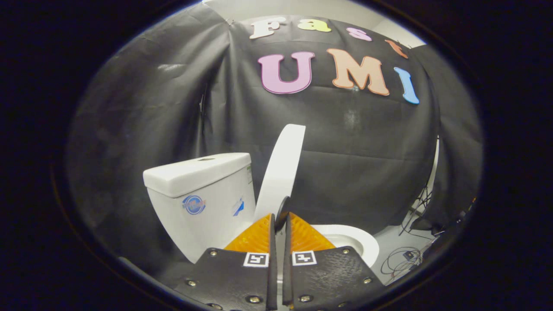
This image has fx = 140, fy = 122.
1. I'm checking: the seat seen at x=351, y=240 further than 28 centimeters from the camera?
Yes
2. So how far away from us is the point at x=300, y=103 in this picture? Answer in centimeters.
69.8
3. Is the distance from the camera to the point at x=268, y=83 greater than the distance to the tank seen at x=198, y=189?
Yes
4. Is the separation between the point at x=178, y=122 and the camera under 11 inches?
No
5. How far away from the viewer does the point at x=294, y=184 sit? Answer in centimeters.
75.8
